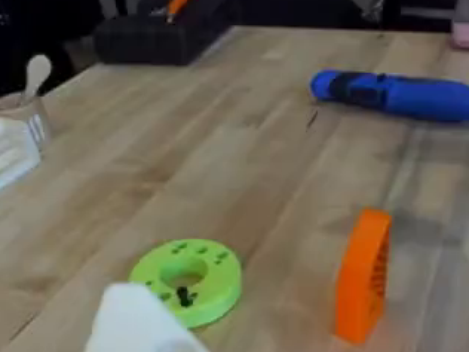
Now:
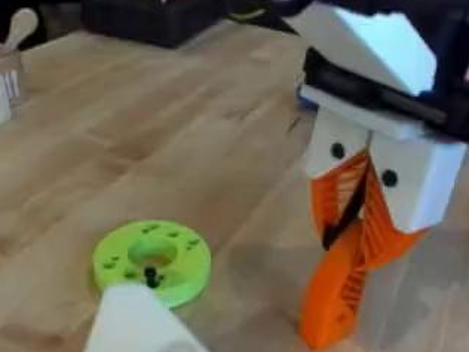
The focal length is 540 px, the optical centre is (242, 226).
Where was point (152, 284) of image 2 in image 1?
[184, 303]
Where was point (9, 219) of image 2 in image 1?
[48, 258]
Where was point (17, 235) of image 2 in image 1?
[56, 273]
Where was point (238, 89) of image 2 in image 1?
[253, 94]
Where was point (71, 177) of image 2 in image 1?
[102, 209]
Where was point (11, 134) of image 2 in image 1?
[42, 176]
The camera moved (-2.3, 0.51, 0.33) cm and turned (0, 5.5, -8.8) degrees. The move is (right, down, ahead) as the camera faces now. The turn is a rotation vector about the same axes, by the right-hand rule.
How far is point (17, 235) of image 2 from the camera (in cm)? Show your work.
Same point in image 1: (56, 273)
Lens distortion: small
With the camera's turn undone = (56, 273) rotated by (0, -5.5, 8.8) degrees = (-9, 241)
Shift in x = -9 - 17 = -26 px
Pixels from centre = -9 - 242 = -251 px
Depth = (focal length × move right - pixels from centre × move ahead) / shift = (540 × (-2.3) - (-251) × 0.33) / (-26) = (-1242 - (-82.83)) / (-26) = -1159.17 / (-26) = 44.6 cm
